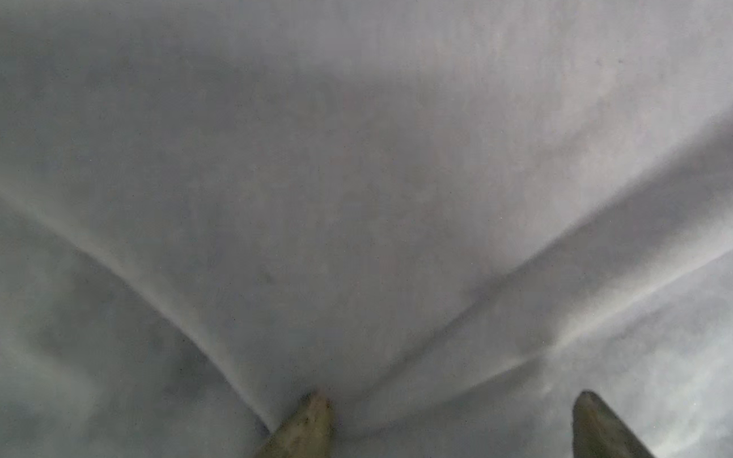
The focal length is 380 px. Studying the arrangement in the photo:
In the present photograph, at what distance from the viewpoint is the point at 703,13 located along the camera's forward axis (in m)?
0.08

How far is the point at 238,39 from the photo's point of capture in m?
0.09

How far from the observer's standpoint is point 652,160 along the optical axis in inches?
3.55

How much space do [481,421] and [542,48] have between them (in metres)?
0.09

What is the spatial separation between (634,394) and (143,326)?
13.0 centimetres

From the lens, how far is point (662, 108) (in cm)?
8.7

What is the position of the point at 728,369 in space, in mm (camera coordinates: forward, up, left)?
(100, -41, -110)

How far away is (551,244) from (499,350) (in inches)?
1.20

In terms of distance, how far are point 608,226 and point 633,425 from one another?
59 millimetres

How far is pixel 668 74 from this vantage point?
8.5 cm

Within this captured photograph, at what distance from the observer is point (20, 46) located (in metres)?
0.08

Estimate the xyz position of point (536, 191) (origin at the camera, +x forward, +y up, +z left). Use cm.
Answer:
(9.3, 0.9, -4.5)

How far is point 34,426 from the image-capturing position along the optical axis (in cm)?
9.7

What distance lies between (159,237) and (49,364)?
0.03 metres

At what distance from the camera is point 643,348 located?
0.10 metres

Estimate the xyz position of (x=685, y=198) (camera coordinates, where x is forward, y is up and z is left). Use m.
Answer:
(0.091, 0.008, -0.089)

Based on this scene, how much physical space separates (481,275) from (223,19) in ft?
0.26

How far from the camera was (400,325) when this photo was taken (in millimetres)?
99
